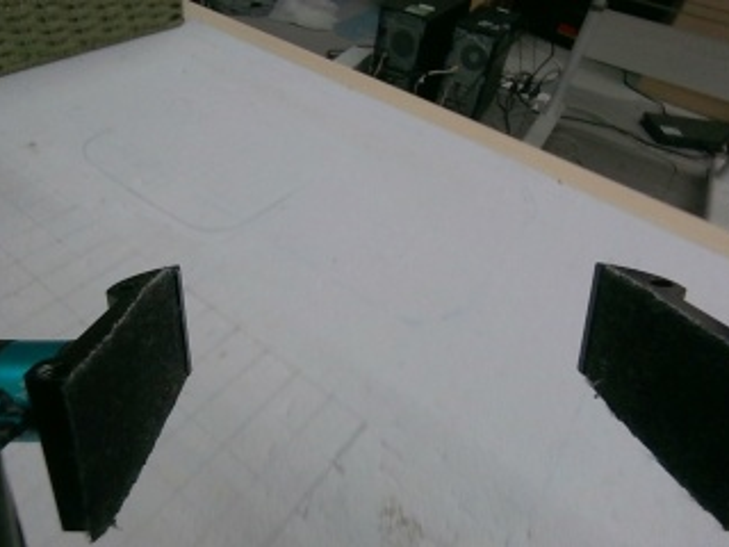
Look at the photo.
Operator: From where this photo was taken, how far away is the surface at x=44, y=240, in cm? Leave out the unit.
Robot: 26.3
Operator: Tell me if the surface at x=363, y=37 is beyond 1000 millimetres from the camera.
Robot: yes
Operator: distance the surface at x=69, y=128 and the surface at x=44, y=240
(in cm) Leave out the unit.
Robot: 12.2
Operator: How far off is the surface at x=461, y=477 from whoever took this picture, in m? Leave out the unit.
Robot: 0.209
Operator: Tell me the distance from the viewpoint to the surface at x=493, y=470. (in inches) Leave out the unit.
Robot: 8.4
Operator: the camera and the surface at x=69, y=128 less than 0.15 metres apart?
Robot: no
